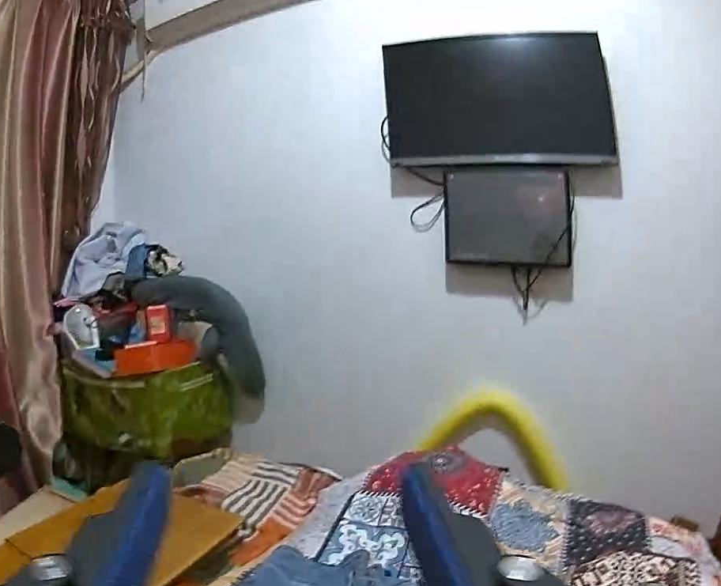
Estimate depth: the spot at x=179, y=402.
That's 158 cm.
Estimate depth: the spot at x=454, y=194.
That's 149 cm.
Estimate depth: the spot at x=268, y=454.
That's 189 cm.
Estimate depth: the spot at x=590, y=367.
That's 144 cm.
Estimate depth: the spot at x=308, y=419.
That's 181 cm.
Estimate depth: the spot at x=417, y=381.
That's 165 cm.
